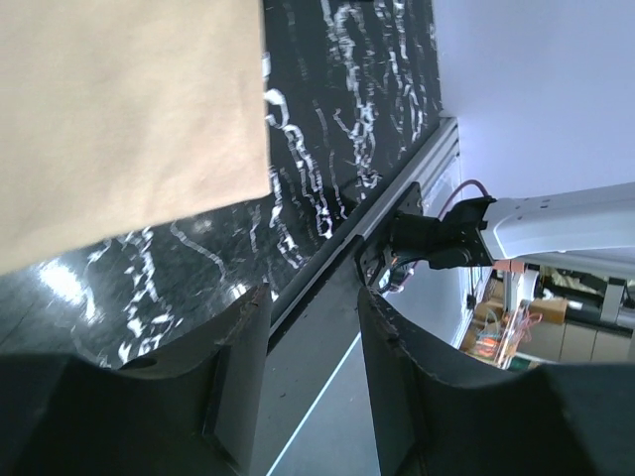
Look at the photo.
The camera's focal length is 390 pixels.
Guess how far point (580,297) is from the lens. -> 133.3 centimeters
Guess how far point (490,284) is from the lens. -> 118.3 centimeters
Guess how far point (35,61) is from the lens. -> 19.9 centimeters
Guess how far point (599,242) is from the lens. -> 38.6 centimeters
Guess how far point (402,176) is from the lens. -> 59.2 centimeters
Guess how far point (151,336) is from the lens. -> 28.7 centimeters
Please report the distance between the lens and point (4,167). -> 19.3 centimeters
From point (580,297), how far is point (151,336)? -> 147.9 centimeters
